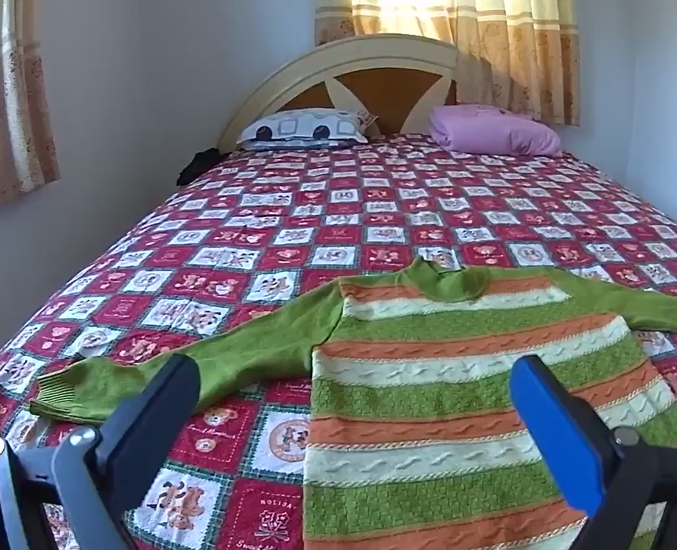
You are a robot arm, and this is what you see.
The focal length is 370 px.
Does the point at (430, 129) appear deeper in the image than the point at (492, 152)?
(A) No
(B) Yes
(B) Yes
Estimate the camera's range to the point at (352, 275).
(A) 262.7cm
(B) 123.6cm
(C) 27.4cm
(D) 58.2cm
(D) 58.2cm
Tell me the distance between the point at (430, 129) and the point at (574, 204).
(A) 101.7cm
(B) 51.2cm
(A) 101.7cm
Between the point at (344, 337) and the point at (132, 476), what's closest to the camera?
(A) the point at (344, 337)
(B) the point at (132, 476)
(B) the point at (132, 476)
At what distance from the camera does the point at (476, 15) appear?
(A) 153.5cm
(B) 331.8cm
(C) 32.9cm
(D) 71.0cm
(A) 153.5cm
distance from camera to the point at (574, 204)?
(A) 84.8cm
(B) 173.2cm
(A) 84.8cm
